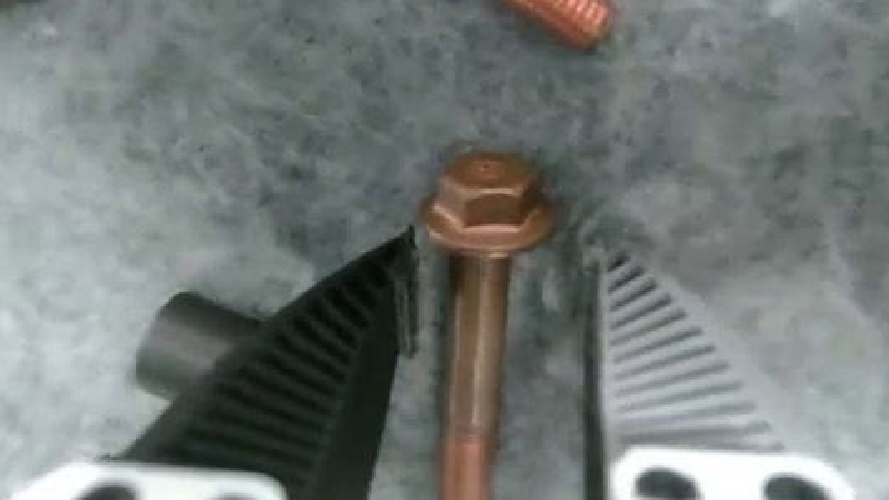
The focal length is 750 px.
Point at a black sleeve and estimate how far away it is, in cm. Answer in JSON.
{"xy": [190, 336], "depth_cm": 12.8}
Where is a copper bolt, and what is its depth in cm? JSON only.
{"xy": [481, 314], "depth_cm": 11.7}
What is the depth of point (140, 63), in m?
0.12
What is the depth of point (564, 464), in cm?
13.0
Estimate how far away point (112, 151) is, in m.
0.13
